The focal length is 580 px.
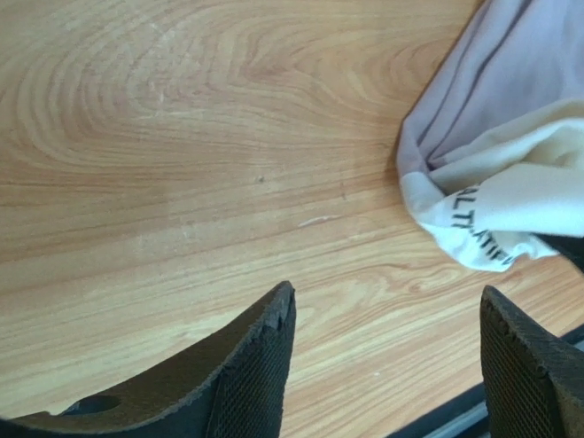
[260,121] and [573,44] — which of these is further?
[573,44]

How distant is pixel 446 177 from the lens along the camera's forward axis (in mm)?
211

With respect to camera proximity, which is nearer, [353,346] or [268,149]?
[268,149]

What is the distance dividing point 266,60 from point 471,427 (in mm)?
237

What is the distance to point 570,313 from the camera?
1.085 ft

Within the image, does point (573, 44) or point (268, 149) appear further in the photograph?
point (573, 44)

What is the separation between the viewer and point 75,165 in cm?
16.4

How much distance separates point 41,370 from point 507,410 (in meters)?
0.132

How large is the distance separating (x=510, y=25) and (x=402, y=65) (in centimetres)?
5.4

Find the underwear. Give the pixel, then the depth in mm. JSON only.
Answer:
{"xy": [540, 61], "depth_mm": 233}

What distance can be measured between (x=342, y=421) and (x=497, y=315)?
0.150m

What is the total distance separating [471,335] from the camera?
281 mm

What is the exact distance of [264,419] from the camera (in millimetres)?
112

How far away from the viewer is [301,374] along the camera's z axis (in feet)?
0.749

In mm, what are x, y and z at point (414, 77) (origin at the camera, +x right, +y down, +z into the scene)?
(46, -54, 214)

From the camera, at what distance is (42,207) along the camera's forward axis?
163mm

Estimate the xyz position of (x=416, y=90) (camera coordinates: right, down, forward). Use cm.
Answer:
(4.8, -4.9, 21.6)

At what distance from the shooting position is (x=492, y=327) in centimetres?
12.0
